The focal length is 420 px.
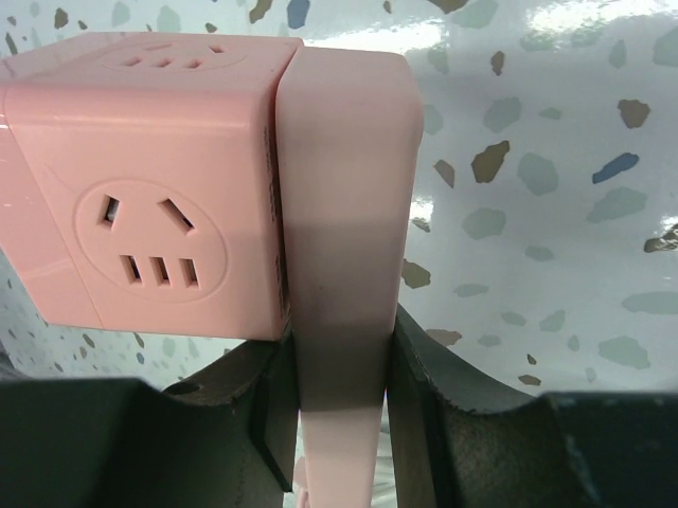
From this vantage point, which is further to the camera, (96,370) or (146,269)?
(96,370)

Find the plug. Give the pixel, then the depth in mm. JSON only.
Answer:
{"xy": [344, 212], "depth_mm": 87}

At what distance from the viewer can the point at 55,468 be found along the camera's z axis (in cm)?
3.0

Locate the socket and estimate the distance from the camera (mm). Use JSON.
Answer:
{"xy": [148, 180], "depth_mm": 78}

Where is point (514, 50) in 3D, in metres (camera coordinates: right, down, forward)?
(0.063, -0.080, 0.157)

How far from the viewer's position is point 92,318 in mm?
100

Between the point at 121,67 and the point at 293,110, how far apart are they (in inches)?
1.54

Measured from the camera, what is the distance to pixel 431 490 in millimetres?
70

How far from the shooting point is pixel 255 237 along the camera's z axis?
86mm

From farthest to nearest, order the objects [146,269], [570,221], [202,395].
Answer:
1. [570,221]
2. [146,269]
3. [202,395]

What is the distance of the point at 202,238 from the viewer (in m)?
0.09

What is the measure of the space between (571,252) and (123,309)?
0.17 metres

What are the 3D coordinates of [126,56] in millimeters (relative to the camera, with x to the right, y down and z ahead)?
(-49, -45, 91)

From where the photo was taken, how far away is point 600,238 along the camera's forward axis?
0.547 ft

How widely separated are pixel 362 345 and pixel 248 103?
0.219ft

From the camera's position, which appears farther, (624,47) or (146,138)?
(624,47)

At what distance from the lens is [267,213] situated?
3.30 inches

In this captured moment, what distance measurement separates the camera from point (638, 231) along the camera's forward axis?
6.27 inches

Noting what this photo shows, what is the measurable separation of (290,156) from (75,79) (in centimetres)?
4.2
